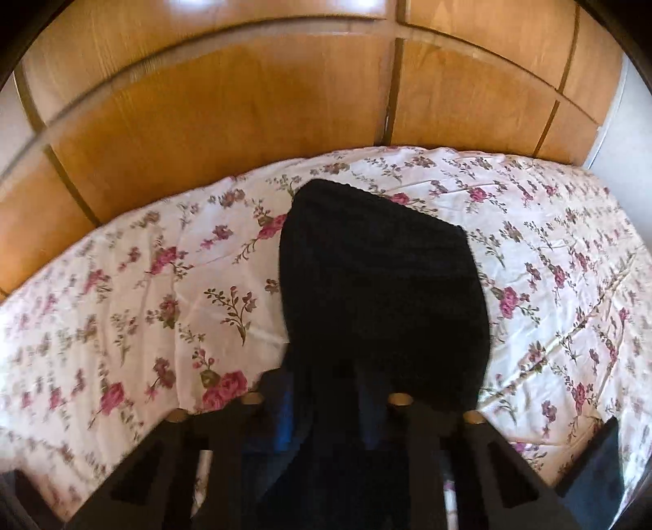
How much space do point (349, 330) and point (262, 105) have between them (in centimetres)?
23.5

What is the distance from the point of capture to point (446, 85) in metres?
0.222

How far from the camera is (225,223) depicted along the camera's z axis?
7.60 inches

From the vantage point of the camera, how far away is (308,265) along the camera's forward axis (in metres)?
0.168

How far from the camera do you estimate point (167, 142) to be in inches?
7.84

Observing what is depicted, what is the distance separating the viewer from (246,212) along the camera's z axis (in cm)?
19.9

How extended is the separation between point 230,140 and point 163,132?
79 mm

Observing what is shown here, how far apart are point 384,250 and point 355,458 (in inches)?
5.35

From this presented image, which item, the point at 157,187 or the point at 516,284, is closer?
the point at 516,284

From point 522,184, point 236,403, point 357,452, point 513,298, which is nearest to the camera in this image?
point 236,403

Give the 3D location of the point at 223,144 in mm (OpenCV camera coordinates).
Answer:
(-111, -151, 230)

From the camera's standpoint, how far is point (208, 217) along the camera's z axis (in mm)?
199

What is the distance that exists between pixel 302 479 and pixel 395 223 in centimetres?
17.8

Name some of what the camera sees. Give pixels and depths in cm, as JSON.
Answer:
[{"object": "glossy orange-brown wooden panelled wall", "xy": [228, 135], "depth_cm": 22.3}]

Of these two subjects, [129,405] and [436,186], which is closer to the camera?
[129,405]

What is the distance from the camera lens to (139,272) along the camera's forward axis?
169 millimetres

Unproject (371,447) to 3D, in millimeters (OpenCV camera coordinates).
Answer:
(14, 50, 63)

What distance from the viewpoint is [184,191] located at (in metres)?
0.254
